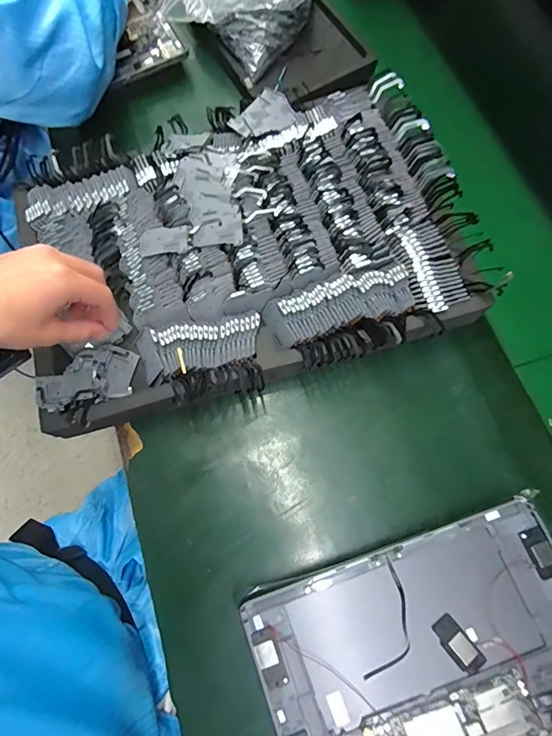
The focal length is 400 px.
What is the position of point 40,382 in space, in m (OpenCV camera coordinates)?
(-0.219, 0.016, 0.352)

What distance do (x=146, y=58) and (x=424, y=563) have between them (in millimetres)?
651

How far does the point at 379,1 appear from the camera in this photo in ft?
2.000

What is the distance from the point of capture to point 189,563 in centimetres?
34.6

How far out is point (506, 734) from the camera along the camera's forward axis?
29.4cm

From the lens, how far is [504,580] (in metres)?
0.327

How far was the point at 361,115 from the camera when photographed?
45.1cm

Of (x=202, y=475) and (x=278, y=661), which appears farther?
(x=202, y=475)

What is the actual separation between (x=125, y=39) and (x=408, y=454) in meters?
0.609

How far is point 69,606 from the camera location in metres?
0.280

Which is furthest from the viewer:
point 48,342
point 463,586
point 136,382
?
point 136,382

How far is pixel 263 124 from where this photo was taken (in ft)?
1.458

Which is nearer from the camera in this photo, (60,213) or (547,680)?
(547,680)

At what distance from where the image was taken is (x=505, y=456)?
15.20 inches

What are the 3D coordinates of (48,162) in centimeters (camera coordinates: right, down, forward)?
(-25.0, -22.1, 42.9)

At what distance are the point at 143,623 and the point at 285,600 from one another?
0.195m

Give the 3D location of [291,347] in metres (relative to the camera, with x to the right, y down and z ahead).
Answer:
(0.011, -0.016, 0.377)

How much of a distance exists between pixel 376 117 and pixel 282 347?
27.9 centimetres

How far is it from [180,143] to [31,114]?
163 mm

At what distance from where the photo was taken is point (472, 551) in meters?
0.333

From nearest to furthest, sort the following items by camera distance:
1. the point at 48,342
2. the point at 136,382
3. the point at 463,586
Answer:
the point at 48,342, the point at 463,586, the point at 136,382

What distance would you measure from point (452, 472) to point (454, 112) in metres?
0.487

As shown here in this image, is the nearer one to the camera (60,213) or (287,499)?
(287,499)
